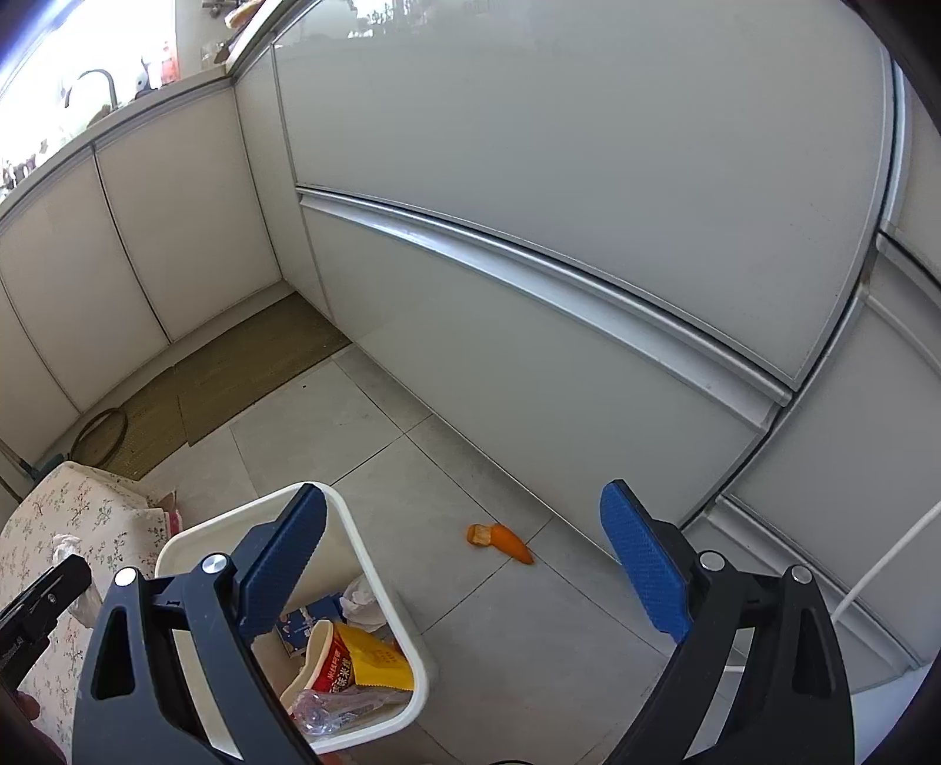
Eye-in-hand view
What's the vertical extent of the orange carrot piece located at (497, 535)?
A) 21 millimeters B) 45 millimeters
A
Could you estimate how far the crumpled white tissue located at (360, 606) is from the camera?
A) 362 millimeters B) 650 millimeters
A
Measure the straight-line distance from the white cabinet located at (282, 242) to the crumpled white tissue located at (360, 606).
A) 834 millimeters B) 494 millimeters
A
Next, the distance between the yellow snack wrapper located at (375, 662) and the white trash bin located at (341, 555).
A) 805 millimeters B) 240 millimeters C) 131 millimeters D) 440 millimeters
C
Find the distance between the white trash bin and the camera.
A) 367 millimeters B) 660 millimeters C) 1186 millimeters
A
